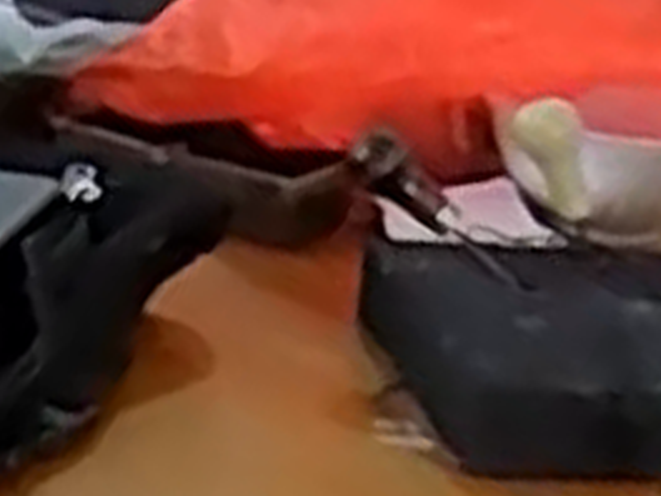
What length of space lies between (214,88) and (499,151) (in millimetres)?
134

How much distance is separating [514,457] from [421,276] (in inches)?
4.48

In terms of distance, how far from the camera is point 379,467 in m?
0.627

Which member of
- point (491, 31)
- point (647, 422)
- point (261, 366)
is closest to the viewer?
point (647, 422)

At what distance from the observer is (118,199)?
2.372 feet

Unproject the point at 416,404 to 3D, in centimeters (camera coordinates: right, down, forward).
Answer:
(3.0, 5.4, 68.8)

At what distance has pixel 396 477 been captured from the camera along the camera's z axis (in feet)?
2.042

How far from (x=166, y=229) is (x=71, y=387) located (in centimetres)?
11.6

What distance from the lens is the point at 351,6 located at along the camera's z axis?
87.1 cm

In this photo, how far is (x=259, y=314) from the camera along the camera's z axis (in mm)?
753

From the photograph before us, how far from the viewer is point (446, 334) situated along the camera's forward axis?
0.651m

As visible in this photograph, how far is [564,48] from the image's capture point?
2.898ft

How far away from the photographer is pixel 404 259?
29.38 inches

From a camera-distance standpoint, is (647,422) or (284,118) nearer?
(647,422)

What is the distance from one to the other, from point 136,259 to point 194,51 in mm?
185

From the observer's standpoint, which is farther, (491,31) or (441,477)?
(491,31)

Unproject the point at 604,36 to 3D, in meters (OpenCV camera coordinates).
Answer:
(0.116, -0.091, 0.849)

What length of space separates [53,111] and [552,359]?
12.42 inches

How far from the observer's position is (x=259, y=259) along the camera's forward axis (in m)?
0.803

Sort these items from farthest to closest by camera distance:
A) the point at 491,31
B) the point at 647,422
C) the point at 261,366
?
the point at 491,31
the point at 261,366
the point at 647,422

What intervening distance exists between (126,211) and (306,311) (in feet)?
0.295

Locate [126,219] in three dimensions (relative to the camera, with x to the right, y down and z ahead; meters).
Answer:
(-0.076, -0.011, 0.719)
